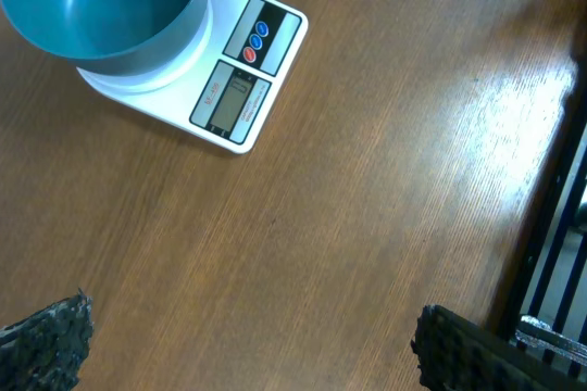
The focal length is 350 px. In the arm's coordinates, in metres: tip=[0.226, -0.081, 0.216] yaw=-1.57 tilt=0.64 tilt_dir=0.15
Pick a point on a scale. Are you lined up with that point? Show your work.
Scale: pixel (209, 92)
Where the gripper would land if lowered vertically: (285, 276)
Gap right in the picture ≈ -0.070 m
Gap up in the picture ≈ 0.167 m
Picture right, in the arm's axes = (cos(yaw), sin(yaw)) = (cos(-1.57), sin(-1.57)) = (0.001, -1.000)
Picture up, in the arm's axes = (-sin(yaw), cos(yaw)) = (1.000, 0.001)
Move = gap right · picture right + gap up · picture up = -0.070 · (0.001, -1.000) + 0.167 · (1.000, 0.001) = (0.167, 0.070) m
New position = tip + move = (0.226, -0.081) + (0.167, 0.070) = (0.393, -0.011) m
Distance to move = √(0.167² + 0.070²) = 0.181 m
Lined up (within 0.02 m)? 0.181 ≥ 0.02, so no
